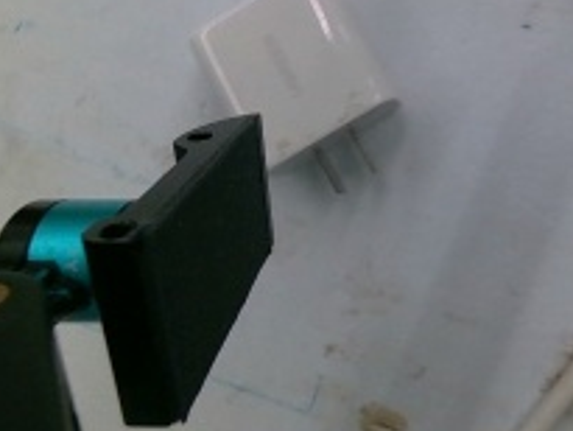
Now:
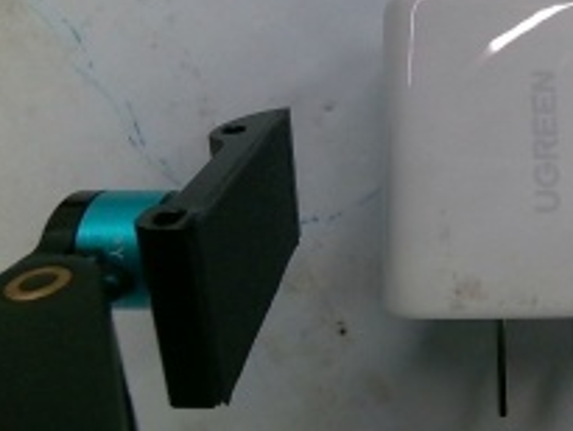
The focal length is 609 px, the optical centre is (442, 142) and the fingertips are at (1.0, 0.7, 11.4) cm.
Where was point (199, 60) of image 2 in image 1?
[126, 118]
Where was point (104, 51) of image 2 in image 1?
[78, 141]
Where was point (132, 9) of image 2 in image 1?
[78, 113]
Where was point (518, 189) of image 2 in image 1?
[282, 94]
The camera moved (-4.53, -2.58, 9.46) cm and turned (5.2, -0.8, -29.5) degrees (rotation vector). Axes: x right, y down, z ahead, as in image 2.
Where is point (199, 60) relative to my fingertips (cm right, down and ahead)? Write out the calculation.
In image 1: (126, 118)
Lens distortion: small
With the camera's turn undone = (126, 118) rotated by (-5.2, 0.8, 29.5) degrees = (178, 23)
Shift in y = 23 - 60 = -37 px
Pixels from centre = 23 - 142 = -119 px
Depth = (focal length * move down - pixels from centre * move ahead) / shift = (609 * (-2.58) - (-119) * 9.46) / (-37) = (-1571.22 - (-1125.74)) / (-37) = -445.48 / (-37) = 12.0 cm
Right of the camera = (x - centre x) * depth / focal length = (199 - 442) * 12.0 / 609 = -4.8 cm
Down from the camera = (y - centre y) * depth / focal length = (60 - 142) * 12.0 / 609 = -1.6 cm
From the fingertips = (right, down, depth) - fingertips = (-4.8, -1.6, 12.0) - (1.0, 0.7, 11.4) = (-5.8, -2.3, 0.6) cm
Would the fingertips close on that exact spot? no
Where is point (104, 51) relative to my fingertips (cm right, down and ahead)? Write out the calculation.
In image 1: (78, 141)
Lens distortion: small
With the camera's turn undone = (78, 141) rotated by (-5.2, 0.8, 29.5) degrees = (125, 19)
Shift in y = 19 - 51 = -32 px
Pixels from centre = 19 - 142 = -123 px
Depth = (focal length * move down - pixels from centre * move ahead) / shift = (609 * (-2.58) - (-123) * 9.46) / (-32) = (-1571.22 - (-1163.58)) / (-32) = -407.64 / (-32) = 12.7 cm
Right of the camera = (x - centre x) * depth / focal length = (104 - 442) * 12.7 / 609 = -7.0 cm
Down from the camera = (y - centre y) * depth / focal length = (51 - 142) * 12.7 / 609 = -1.9 cm
From the fingertips = (right, down, depth) - fingertips = (-7.0, -1.9, 12.7) - (1.0, 0.7, 11.4) = (-8.0, -2.6, 1.3) cm
Would the fingertips close on that exact spot? no
